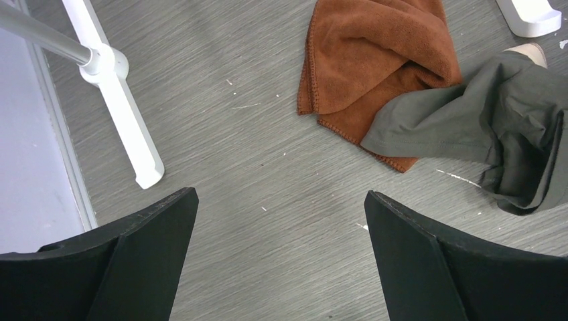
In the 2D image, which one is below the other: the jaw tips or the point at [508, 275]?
The point at [508, 275] appears below the jaw tips in the 2D image.
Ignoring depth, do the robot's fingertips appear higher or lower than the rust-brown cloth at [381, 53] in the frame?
In the frame, the robot's fingertips appear lower than the rust-brown cloth at [381, 53].
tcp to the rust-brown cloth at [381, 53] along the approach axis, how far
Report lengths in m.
0.190 m in the pointing direction.
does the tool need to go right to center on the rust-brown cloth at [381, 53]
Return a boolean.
true
